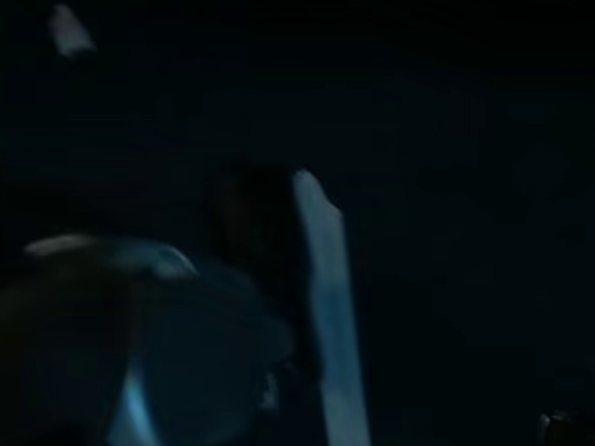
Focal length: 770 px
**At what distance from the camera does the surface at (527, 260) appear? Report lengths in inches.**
22.8 in

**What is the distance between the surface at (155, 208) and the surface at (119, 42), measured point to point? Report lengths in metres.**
0.129 m

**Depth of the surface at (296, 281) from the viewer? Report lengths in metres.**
0.600 m

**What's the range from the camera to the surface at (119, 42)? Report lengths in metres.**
0.602 m

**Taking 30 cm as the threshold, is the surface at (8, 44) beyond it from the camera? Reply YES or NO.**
YES

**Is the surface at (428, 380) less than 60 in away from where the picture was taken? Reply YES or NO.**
YES

